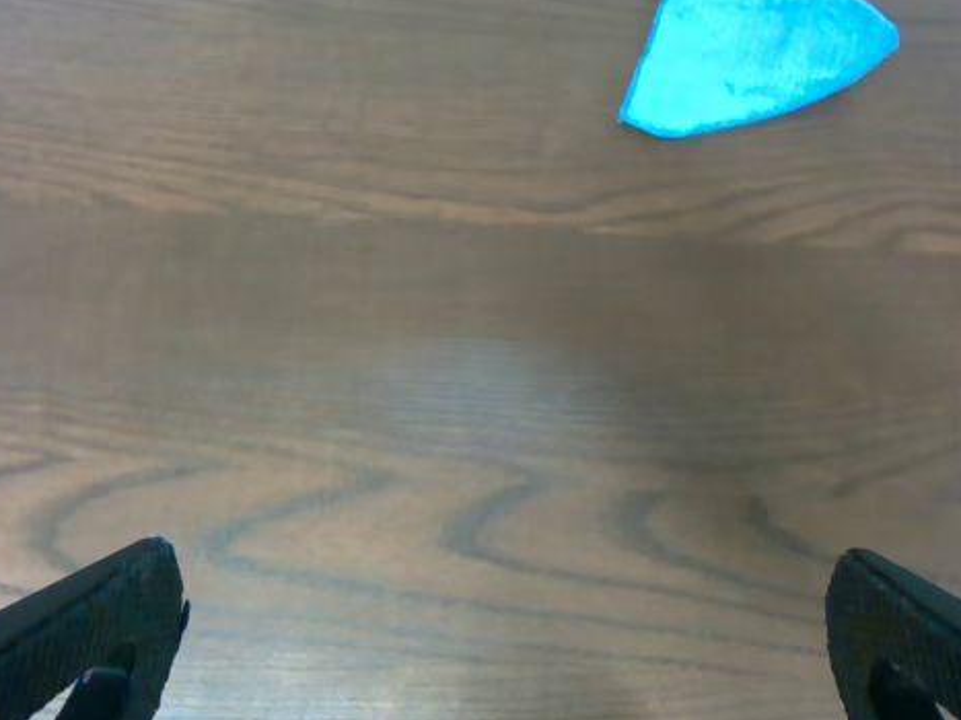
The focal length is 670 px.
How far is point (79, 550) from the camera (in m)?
0.368
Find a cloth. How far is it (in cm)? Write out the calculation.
Pixel: (758, 50)
Opposite edges: (641, 62), (879, 62)
Size in the image = 879 - 641 = 238 px
Actual size: about 18.0 cm
Depth = focal length * actual size / size in the image = 670 * 18.0 / 238 = 50.7 cm
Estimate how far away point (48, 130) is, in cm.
48.8
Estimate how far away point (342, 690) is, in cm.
34.3
